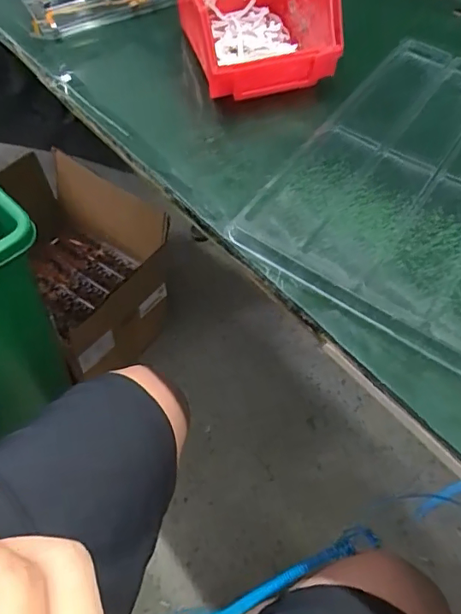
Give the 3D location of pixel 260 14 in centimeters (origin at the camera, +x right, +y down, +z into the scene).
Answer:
(2.8, -27.7, 45.8)

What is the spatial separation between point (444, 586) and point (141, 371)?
2.369 feet

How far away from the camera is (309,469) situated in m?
0.977

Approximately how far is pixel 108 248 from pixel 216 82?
27.73 inches

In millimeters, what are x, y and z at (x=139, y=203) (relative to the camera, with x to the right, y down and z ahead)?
(-204, -233, 1105)

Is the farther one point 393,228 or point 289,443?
point 289,443

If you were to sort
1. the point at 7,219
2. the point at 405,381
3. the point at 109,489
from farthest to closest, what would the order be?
the point at 7,219 > the point at 109,489 > the point at 405,381

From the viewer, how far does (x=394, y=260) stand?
31.6cm

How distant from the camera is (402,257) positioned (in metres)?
0.317

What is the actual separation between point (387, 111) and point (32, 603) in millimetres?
392

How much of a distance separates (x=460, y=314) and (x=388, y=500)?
74.0 cm

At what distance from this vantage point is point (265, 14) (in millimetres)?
458

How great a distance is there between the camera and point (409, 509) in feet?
3.030

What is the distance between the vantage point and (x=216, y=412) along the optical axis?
1.011 metres

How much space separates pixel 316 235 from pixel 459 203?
0.108m

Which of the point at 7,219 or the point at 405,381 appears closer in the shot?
the point at 405,381

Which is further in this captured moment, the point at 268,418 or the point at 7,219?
the point at 268,418

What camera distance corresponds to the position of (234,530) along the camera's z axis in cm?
92.5

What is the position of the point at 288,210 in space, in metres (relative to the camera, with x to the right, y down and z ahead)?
(0.039, -0.065, 0.331)

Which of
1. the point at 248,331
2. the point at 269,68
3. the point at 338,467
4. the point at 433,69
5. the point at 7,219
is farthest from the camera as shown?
the point at 248,331

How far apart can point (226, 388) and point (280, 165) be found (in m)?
0.738

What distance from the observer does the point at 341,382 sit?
42.75 inches

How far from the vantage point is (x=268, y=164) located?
0.360 metres
